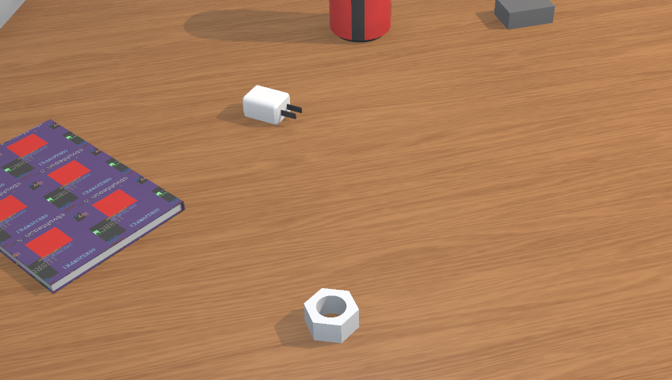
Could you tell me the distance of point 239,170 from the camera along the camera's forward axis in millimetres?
901

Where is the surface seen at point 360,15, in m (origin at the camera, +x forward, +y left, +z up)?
(1.067, -0.028, 0.204)

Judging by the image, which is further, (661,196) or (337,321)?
(661,196)

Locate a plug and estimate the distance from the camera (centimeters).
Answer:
(269, 105), 94.8 centimeters

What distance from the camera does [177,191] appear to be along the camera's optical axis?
0.88 metres

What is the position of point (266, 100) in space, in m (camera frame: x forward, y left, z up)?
(0.953, 0.072, 0.094)

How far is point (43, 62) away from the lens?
42.38 inches

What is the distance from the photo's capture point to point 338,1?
3.502 ft

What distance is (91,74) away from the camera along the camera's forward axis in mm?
1054

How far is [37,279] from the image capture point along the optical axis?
784 mm

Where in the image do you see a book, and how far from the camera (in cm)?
[71,205], 84.7 cm

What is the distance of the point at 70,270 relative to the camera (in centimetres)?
77.7

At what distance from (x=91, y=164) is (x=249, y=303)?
0.819 feet

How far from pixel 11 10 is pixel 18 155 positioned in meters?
0.33

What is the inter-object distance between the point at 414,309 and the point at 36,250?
13.13 inches

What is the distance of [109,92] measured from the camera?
1022 mm

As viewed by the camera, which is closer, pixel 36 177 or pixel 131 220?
pixel 131 220

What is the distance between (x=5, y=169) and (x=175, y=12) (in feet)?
1.20

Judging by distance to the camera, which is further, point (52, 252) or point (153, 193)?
point (153, 193)
